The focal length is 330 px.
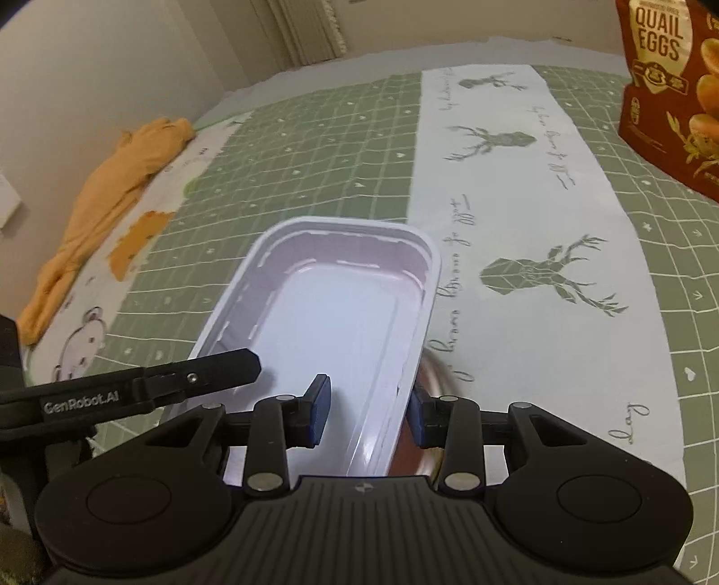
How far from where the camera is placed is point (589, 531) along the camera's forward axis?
37 millimetres

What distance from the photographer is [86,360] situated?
460 mm

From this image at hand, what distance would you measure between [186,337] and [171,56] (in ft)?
4.650

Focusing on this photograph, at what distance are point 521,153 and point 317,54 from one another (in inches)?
73.27

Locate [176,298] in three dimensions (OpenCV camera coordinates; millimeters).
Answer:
(-293, -9, 466)

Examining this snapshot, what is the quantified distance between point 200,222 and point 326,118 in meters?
0.373

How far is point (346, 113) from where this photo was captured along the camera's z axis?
679 millimetres

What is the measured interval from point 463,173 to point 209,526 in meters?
0.492

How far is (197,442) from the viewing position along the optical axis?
0.067 m

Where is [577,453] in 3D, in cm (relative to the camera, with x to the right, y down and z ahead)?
(4.7, 3.3, 5.7)

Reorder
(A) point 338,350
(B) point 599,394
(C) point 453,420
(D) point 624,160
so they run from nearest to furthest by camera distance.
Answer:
1. (C) point 453,420
2. (A) point 338,350
3. (B) point 599,394
4. (D) point 624,160

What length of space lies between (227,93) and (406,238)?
1.689 m

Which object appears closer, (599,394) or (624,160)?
(599,394)

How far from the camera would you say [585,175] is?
0.379 meters

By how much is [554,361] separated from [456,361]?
0.093 metres

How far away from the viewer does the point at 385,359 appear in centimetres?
15.4

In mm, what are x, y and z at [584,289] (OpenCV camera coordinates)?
(226, -15, 290)

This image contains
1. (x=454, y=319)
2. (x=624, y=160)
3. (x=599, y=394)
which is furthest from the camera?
(x=624, y=160)

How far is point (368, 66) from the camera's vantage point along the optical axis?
0.893 meters

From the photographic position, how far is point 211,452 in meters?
0.067

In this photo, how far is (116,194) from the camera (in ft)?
2.541

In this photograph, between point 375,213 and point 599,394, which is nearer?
point 599,394

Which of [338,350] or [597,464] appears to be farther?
[338,350]
